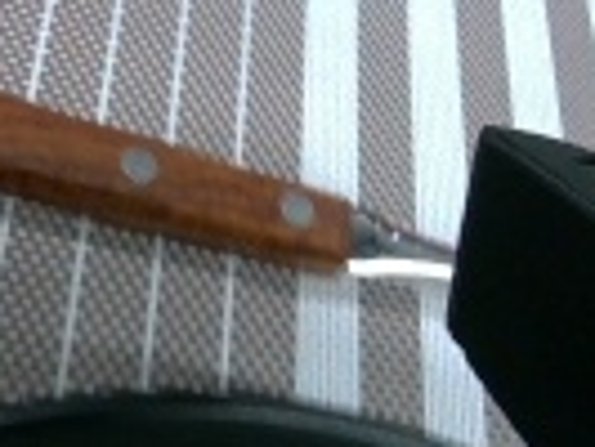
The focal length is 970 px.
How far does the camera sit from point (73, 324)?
0.488ft

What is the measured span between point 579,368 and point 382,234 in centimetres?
8.7

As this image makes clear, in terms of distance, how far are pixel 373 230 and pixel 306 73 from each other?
34 millimetres

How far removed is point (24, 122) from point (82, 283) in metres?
0.027

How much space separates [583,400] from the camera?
0.093m

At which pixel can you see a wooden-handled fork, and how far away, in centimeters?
[60, 158], 14.9 centimeters

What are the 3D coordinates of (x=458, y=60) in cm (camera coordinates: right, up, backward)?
(3.1, 3.4, -21.0)

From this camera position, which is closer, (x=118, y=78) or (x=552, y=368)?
(x=552, y=368)

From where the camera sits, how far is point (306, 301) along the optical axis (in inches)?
6.65

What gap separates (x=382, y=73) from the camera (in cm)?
20.0

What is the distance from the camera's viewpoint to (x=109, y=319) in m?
0.152

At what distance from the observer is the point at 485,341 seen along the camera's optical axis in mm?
108

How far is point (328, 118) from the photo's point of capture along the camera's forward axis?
0.618ft

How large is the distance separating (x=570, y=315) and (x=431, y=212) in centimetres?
9.5

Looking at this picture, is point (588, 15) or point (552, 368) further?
point (588, 15)

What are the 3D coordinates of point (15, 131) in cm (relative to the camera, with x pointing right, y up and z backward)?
(-4.4, 1.4, -14.7)

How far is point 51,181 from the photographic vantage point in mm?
149

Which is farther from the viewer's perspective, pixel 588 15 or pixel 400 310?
pixel 588 15
